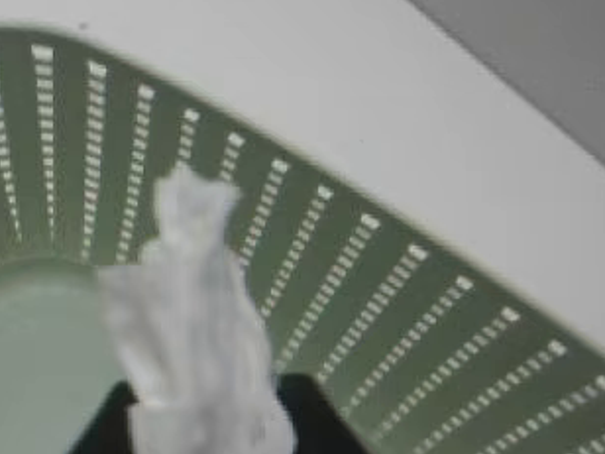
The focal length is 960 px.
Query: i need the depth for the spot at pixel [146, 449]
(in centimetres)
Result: 9.6 cm
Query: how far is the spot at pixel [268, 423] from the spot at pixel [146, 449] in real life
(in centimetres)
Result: 1.3 cm
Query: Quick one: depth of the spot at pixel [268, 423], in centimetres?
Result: 10.1 cm
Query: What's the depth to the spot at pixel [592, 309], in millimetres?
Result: 280 mm
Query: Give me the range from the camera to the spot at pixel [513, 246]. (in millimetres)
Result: 285 mm
